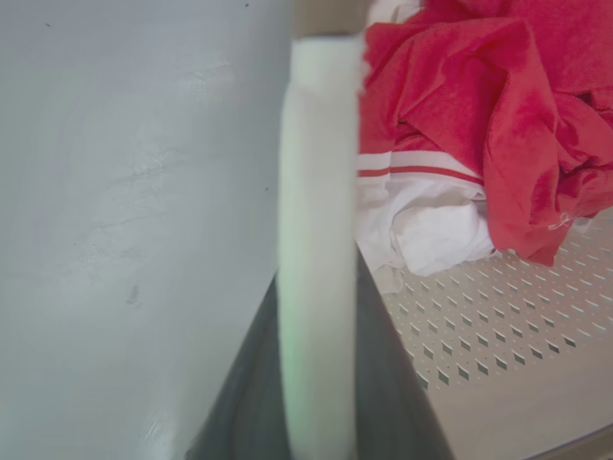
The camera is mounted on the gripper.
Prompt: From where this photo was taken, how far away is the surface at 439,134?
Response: 17.8 centimeters.

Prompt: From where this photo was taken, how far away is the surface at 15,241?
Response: 24.5 centimeters.

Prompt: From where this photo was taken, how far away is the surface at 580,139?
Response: 17.1 centimeters.

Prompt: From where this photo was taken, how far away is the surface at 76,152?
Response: 22.0 centimeters.

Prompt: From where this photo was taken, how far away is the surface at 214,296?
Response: 28.9 centimeters.

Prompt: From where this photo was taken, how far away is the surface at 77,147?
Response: 21.9 centimeters.

